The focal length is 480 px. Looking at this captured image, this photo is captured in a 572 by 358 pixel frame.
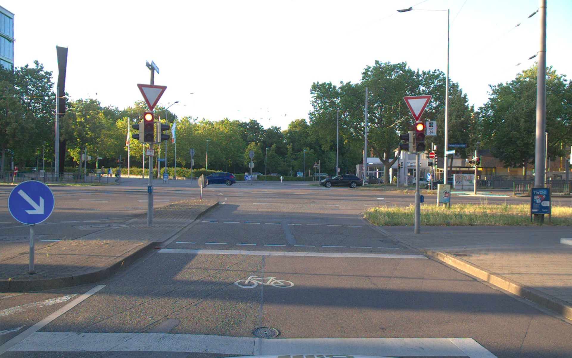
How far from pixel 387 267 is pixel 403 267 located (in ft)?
1.13

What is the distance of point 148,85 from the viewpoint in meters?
13.8

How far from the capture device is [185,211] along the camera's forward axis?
17572mm

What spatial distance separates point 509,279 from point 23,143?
65.3 meters

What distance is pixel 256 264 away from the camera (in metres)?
8.72

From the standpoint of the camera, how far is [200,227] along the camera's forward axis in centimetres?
1420

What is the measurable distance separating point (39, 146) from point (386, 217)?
6498 centimetres

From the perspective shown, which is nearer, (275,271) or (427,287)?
(427,287)

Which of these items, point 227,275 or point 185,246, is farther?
point 185,246

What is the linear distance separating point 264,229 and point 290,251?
163 inches

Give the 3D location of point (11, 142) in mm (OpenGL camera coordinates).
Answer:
(-34616, 3934, -59655)

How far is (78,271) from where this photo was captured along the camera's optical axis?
6.95 meters

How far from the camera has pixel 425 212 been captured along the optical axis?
811 inches

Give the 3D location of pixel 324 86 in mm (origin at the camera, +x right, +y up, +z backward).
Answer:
(4697, 12042, -67552)

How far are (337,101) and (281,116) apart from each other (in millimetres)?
32327

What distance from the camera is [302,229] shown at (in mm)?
14472

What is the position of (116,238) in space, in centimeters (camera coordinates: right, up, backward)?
(-411, -141, -1139)

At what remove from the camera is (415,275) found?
7.97 m

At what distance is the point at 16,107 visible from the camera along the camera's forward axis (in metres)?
68.3

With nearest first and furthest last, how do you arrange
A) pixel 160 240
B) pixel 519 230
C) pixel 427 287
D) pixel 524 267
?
pixel 427 287 < pixel 524 267 < pixel 160 240 < pixel 519 230

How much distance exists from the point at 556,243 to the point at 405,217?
22.0ft

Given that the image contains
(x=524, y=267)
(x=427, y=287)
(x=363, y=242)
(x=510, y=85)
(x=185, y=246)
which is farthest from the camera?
(x=510, y=85)

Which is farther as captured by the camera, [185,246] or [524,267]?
[185,246]
